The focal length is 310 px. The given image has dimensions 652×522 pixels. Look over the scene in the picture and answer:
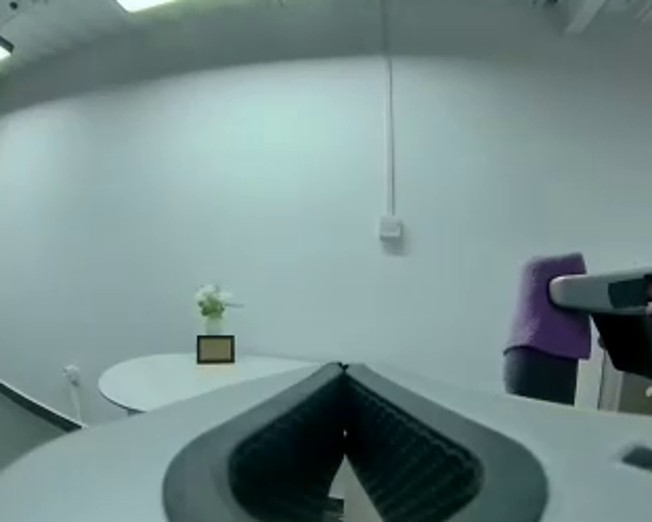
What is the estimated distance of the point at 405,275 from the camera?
131.0 cm

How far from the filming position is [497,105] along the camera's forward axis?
49.21 inches

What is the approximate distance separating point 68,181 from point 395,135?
6.513 feet

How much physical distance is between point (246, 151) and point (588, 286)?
1.474m

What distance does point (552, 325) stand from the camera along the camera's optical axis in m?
0.224

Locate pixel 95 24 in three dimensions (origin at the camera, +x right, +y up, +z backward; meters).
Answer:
(-1.574, 1.517, -1.488)

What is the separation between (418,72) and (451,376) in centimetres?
139.2

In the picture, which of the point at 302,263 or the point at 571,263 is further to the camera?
the point at 302,263

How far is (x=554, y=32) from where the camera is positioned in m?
1.197

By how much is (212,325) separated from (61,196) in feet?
4.685

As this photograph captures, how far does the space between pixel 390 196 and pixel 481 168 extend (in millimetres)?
424

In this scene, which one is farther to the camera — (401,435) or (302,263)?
(302,263)

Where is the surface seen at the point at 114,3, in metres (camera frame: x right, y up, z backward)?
(-1.312, 1.503, -1.328)

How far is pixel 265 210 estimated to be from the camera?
1.417 m

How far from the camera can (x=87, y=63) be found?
1680mm

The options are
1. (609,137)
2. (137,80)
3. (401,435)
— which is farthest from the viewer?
(137,80)

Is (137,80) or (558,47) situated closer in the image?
(558,47)

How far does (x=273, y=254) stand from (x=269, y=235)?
0.087 metres

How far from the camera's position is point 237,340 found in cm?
142.5

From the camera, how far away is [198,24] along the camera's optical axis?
1.522 meters

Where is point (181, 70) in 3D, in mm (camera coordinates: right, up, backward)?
(-846, 1071, -1528)

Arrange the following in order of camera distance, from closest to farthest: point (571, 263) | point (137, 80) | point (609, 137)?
point (571, 263) < point (609, 137) < point (137, 80)

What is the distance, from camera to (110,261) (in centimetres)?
157.1
